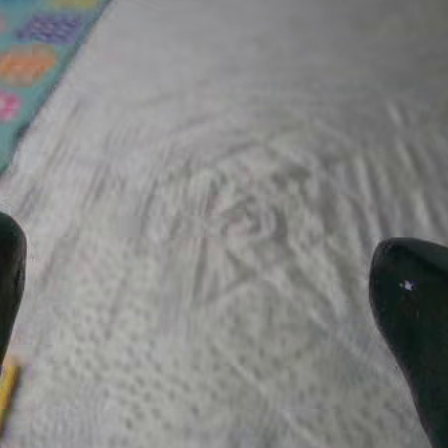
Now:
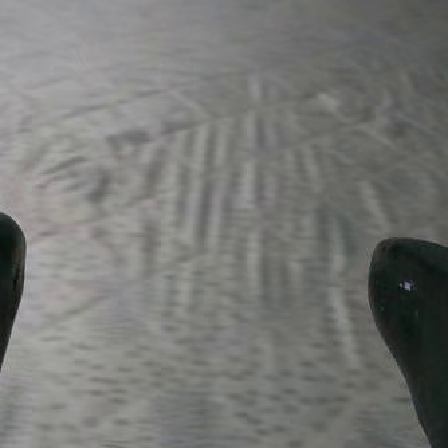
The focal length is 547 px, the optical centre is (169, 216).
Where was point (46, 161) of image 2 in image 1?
[220, 204]
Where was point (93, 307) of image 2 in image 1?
[313, 350]
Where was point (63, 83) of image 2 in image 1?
[209, 123]
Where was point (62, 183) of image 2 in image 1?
[241, 225]
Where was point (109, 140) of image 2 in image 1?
[272, 178]
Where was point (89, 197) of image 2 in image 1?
[272, 238]
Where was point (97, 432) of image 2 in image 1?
out of view
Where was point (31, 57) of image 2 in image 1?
[170, 98]
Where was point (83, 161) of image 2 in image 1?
[254, 201]
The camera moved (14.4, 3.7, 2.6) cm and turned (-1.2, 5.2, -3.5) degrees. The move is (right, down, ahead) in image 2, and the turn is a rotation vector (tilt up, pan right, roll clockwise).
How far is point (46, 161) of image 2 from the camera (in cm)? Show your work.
Match in image 1: (220, 204)
Lens distortion: small
Corrected for the turn = (220, 204) rotated by (1.2, -5.2, 3.5) degrees = (171, 194)
Shift in x = 171 − 46 = 125 px
Pixels from centre = 171 − 169 = 2 px
Depth = (focal length × move right − pixels from centre × move ahead) / shift = (547 × 14.4 − 2 × 2.6) / 125 = (7876.8 − 5.2) / 125 = 7871.6 / 125 = 63.0 cm
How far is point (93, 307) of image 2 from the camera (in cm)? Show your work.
Match in image 1: (313, 350)
Lens distortion: small
Corrected for the turn = (313, 350) rotated by (1.2, -5.2, 3.5) degrees = (253, 342)
Shift in x = 253 − 93 = 160 px
Pixels from centre = 253 − 169 = 84 px
Depth = (focal length × move right − pixels from centre × move ahead) / shift = (547 × 14.4 − 84 × 2.6) / 160 = (7876.8 − 218.4) / 160 = 7658.4 / 160 = 47.9 cm
